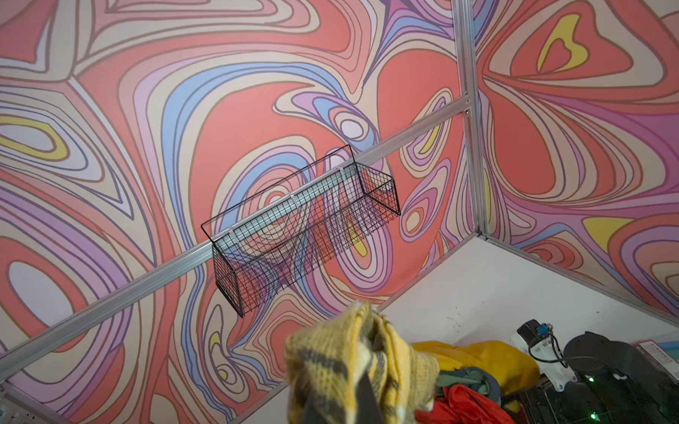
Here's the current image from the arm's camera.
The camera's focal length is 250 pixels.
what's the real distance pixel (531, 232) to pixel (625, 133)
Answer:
I get 35.8 cm.
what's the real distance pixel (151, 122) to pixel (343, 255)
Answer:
I get 52.8 cm.
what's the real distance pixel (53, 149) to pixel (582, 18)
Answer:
I get 97.1 cm.
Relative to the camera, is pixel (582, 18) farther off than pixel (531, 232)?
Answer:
No.
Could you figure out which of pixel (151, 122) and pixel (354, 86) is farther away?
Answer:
Pixel (354, 86), by depth.
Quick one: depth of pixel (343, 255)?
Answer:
About 74.1 cm from the camera.
